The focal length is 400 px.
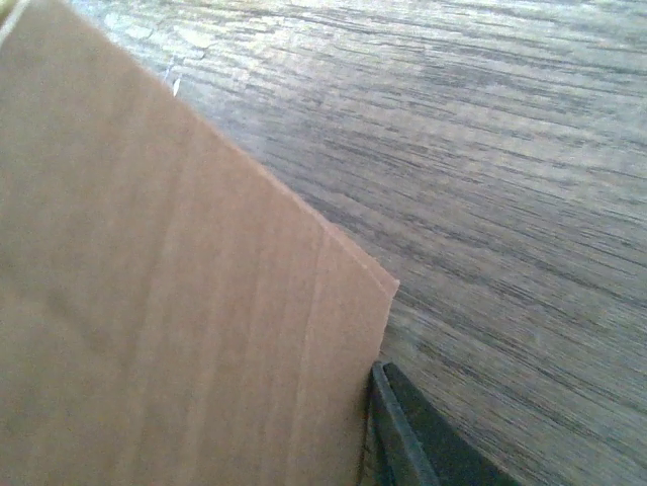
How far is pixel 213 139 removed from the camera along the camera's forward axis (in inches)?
2.38

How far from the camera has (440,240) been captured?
0.117 metres

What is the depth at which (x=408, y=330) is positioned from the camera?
0.385ft

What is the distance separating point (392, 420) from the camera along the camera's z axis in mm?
70

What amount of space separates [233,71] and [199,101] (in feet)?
0.068

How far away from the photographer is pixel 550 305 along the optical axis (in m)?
0.101

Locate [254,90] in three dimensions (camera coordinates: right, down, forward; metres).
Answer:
(-0.027, -0.062, 0.160)

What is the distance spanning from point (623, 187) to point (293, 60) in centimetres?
11.7

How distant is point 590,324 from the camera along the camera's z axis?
97mm

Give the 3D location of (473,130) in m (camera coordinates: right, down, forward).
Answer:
(0.045, -0.034, 0.117)

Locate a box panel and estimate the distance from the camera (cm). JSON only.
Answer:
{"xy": [172, 304], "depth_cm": 5.4}

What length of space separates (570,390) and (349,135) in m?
0.099

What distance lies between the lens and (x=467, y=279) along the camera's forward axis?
11.2cm

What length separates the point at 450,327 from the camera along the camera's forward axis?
0.367 feet

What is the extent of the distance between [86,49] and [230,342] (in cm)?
4.4

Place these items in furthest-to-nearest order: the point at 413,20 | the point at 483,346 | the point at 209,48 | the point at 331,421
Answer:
the point at 209,48
the point at 413,20
the point at 483,346
the point at 331,421

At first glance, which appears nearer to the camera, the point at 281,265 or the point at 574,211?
the point at 281,265

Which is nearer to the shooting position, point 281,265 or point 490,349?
point 281,265
